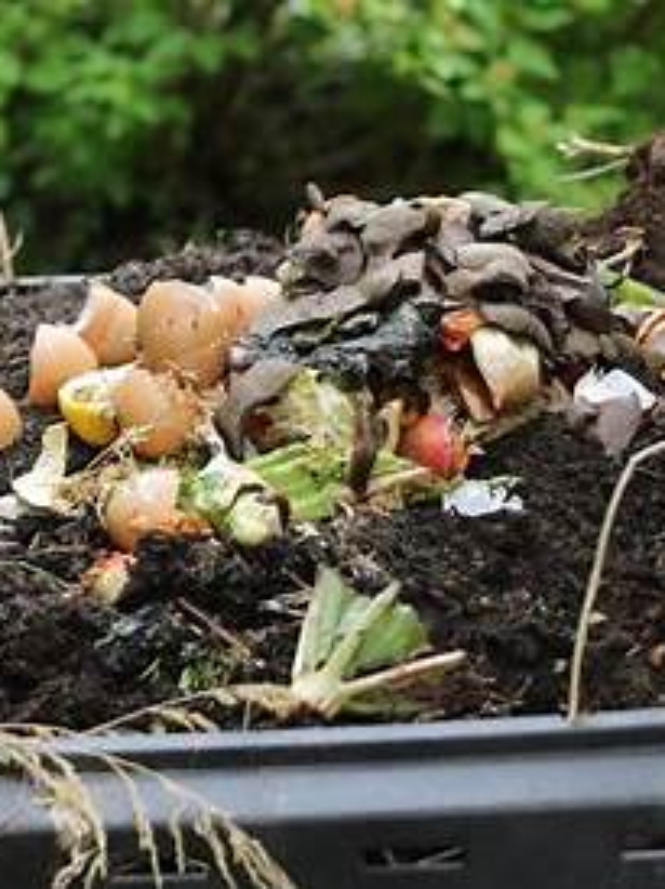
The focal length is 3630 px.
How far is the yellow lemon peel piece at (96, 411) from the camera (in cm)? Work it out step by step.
Edges: (96, 369), (96, 447)
True size ≈ 4.1 cm
Size in the image = 447 - 369 = 78 px
Depth = focal length × true size / size in the image = 3630 × 4.1 / 78 = 190.8 cm
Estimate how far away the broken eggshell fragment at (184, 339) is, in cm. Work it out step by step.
Edges: (184, 282), (184, 377)
True size ≈ 5.0 cm
Size in the image = 377 - 282 = 95 px
Depth = focal length × true size / size in the image = 3630 × 5.0 / 95 = 191.1 cm
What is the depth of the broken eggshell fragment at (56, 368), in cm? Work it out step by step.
Edges: (53, 323), (53, 406)
True size ≈ 4.4 cm
Size in the image = 406 - 323 = 83 px
Depth = focal length × true size / size in the image = 3630 × 4.4 / 83 = 192.4 cm
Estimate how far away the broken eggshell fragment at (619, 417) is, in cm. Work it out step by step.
Edges: (578, 379), (638, 431)
True size ≈ 4.1 cm
Size in the image = √((638 - 578)² + (431 - 379)²) = 79 px
Depth = focal length × true size / size in the image = 3630 × 4.1 / 79 = 188.4 cm
